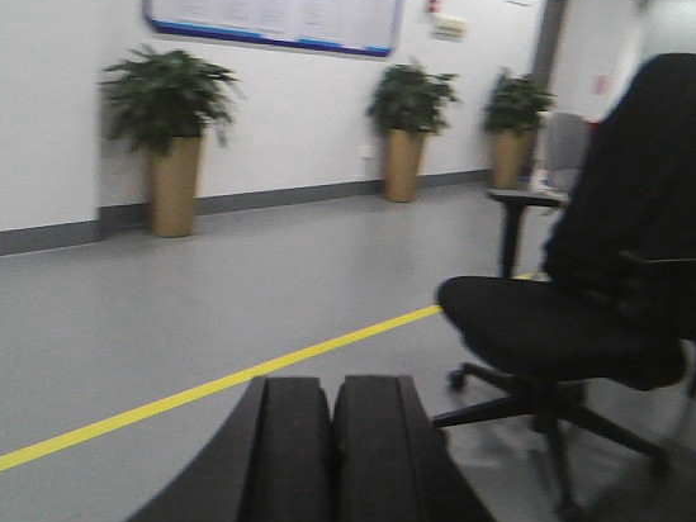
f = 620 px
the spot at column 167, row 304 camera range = 2.46 meters
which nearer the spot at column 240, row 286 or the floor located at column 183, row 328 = the floor located at column 183, row 328
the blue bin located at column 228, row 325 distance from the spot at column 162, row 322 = not in the image
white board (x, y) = column 273, row 6
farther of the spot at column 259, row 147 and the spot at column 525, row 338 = the spot at column 259, row 147
